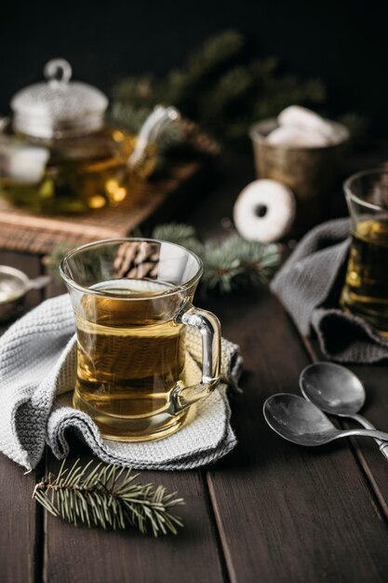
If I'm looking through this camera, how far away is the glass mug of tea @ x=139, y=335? around 27.5 inches
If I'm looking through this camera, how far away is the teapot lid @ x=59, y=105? around 38.2 inches
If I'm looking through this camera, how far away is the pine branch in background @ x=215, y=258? around 35.1 inches
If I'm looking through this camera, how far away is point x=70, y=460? around 27.8 inches
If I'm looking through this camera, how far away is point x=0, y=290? around 34.0 inches
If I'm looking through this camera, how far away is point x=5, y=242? around 37.9 inches
